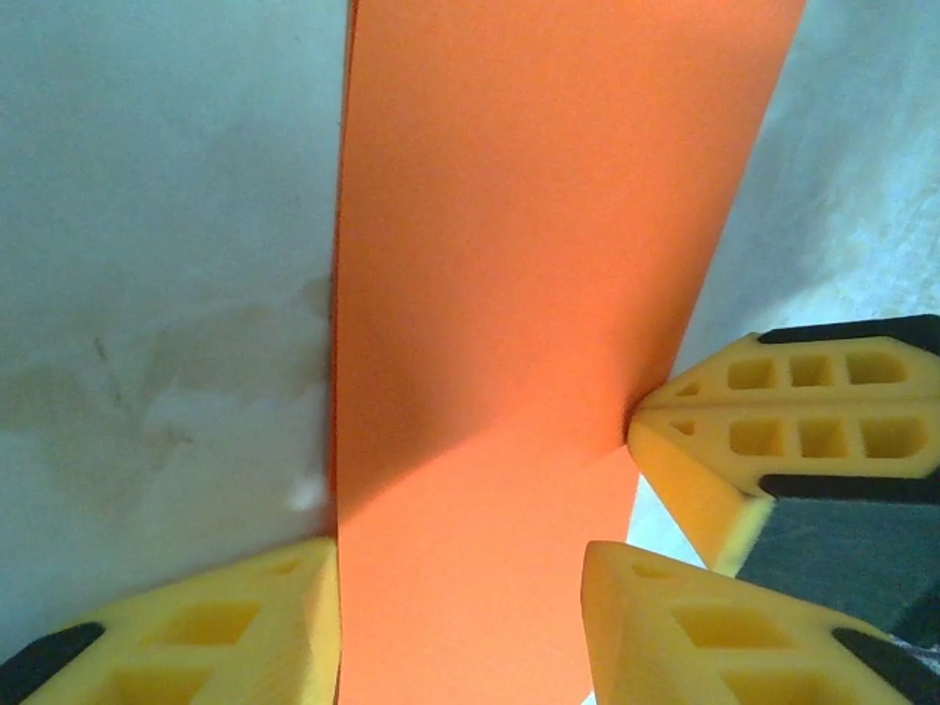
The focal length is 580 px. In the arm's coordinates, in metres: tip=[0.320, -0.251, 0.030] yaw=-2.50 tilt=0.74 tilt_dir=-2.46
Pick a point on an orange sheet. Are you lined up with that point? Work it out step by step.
Orange sheet: pixel (547, 150)
Where the gripper would land, going straight down: (408, 521)
Error right in the picture ≈ 0.030 m
Error up in the picture ≈ 0.061 m
Picture right, in the arm's axes = (cos(yaw), sin(yaw)) = (cos(-2.50), sin(-2.50)) = (-0.801, -0.598)
Picture up, in the arm's axes = (-sin(yaw), cos(yaw)) = (0.598, -0.801)
Move = error right × picture right + error up × picture up = 0.030 × (-0.801, -0.598) + 0.061 × (0.598, -0.801) = (0.012, -0.067) m
New position = tip + move = (0.320, -0.251) + (0.012, -0.067) = (0.332, -0.318) m
Distance to move = √(0.012² + (-0.067)²) = 0.068 m
Lined up (within 0.02 m)? 0.068 ≥ 0.02, so no
